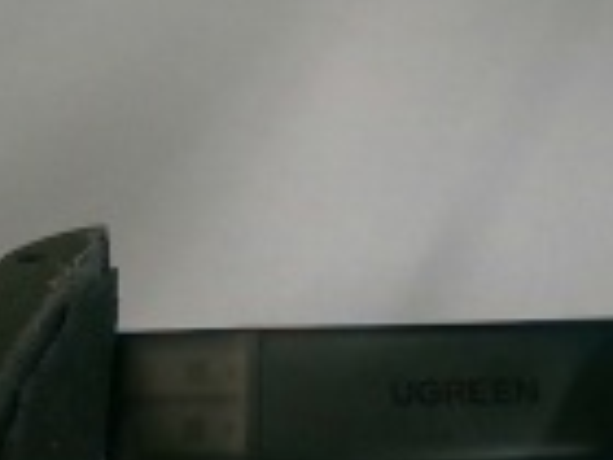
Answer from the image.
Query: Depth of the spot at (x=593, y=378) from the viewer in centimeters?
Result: 9.0
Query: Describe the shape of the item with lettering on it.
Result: Rectangular
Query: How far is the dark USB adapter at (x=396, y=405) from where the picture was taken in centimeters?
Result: 8.9
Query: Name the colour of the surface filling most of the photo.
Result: Light grey
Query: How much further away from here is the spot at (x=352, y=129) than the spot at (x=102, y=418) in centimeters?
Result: 10.1
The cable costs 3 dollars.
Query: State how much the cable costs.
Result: The cable costs 3 dollars.
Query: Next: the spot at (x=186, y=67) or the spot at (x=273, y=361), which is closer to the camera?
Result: spot at (x=273, y=361)
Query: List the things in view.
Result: A dark UGREEN device with a USB plug, a dark gripper finger and a pale plain surface are in view.
